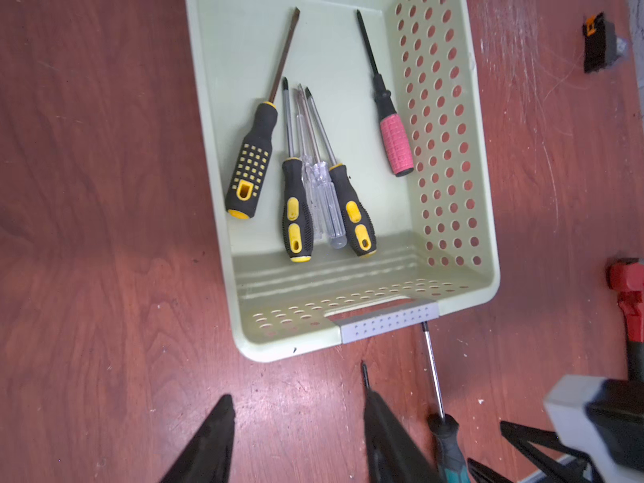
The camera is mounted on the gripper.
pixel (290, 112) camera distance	25.1cm
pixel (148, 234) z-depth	20.5cm
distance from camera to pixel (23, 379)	17.2cm
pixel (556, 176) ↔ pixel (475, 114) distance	25.4cm
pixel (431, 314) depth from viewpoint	19.8cm
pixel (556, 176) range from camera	39.0cm
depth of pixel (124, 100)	20.5cm
